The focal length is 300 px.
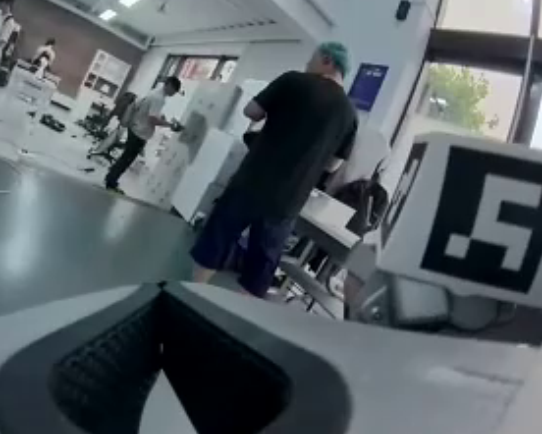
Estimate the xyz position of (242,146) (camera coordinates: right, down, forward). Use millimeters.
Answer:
(-272, -716, 2995)

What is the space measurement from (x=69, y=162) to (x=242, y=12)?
10.405ft

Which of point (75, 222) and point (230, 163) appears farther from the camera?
point (230, 163)

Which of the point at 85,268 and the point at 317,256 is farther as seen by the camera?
the point at 317,256

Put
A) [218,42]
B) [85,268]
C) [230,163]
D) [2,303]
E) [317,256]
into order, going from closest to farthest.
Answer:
[2,303]
[85,268]
[317,256]
[230,163]
[218,42]

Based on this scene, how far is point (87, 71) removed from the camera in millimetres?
4437

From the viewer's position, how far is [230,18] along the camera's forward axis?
3.767m

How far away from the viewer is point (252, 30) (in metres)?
3.741

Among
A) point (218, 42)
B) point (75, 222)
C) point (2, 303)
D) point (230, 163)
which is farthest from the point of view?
point (218, 42)

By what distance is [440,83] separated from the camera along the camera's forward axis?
8.457ft

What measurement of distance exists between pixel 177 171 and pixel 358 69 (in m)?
2.335

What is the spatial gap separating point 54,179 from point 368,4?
11.819 ft

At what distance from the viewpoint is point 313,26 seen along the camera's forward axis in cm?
283.8

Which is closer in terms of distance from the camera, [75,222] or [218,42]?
[75,222]

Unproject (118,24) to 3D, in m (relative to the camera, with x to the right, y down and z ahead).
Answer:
(-2.700, -3.608, 4.232)

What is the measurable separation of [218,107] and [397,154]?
1982 millimetres

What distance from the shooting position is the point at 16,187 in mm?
1500

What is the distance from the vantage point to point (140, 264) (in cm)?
181.9

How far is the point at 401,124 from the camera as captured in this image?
267.9 cm

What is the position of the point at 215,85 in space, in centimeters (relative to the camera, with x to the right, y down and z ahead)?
(-63.9, -163.8, 342.2)

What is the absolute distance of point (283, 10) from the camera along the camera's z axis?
8.342ft

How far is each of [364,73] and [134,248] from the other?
253.1 cm

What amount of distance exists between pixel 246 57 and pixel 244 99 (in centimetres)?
113.9
